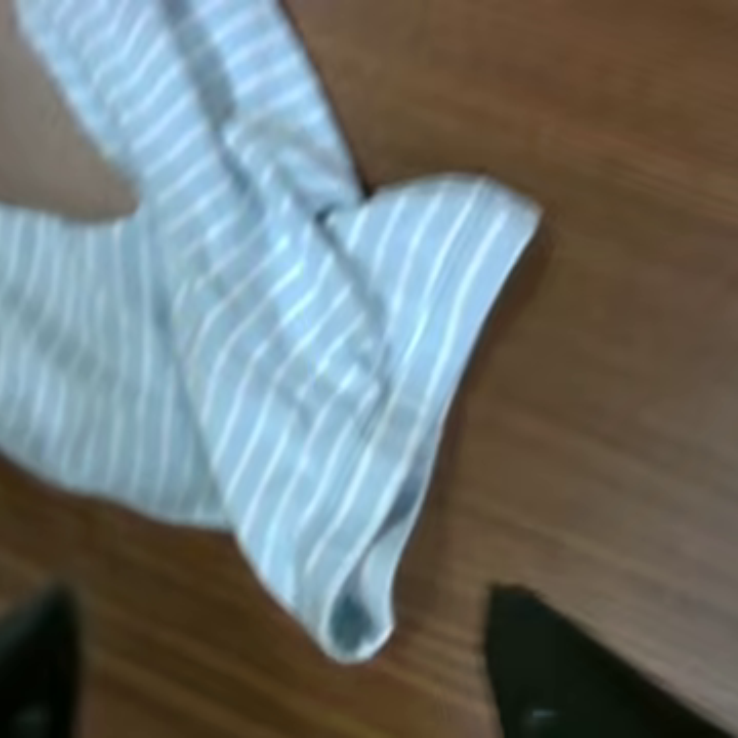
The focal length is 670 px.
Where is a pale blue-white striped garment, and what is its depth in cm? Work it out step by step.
Location: (201, 351)
Edge pixels: (53, 481), (307, 59)
Size in the image = sqrt((307 - 53)^2 + (481 - 59)^2) = 493 px
Physical size: about 19.4 cm
Distance from the camera = focal length * physical size / size in the image = 670 * 19.4 / 493 = 26.4 cm
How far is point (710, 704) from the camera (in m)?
0.24
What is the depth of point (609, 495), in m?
0.23
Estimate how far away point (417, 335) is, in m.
0.23
